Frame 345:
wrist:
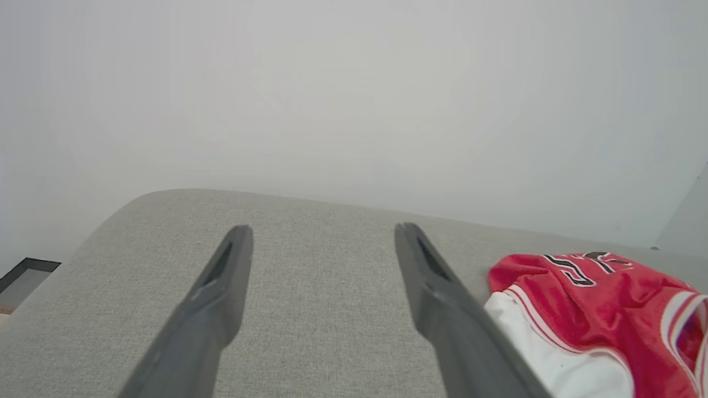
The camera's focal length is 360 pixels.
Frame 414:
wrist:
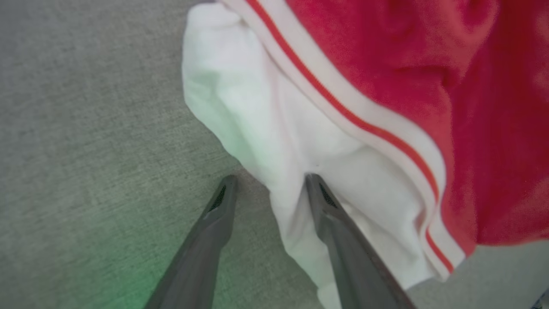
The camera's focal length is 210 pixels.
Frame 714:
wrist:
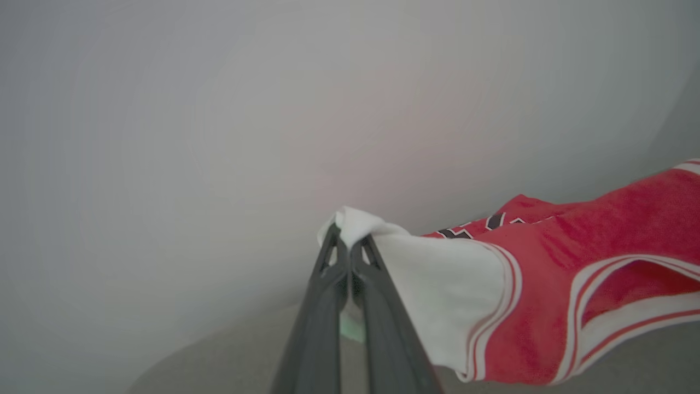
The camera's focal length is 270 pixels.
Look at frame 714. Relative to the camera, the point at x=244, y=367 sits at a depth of 30 cm.
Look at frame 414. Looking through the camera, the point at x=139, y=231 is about 8 cm away.
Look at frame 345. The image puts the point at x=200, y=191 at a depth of 50 cm.
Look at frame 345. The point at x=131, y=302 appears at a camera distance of 29 cm.
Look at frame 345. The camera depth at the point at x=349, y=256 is 39 cm.
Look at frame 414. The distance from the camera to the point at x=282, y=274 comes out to 9 cm.
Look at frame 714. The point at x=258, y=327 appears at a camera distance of 35 cm.
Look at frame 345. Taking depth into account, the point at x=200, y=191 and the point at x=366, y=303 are 30 cm apart.
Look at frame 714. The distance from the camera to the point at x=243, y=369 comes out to 30 cm.
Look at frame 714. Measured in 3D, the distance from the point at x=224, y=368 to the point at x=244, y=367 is 3 cm.
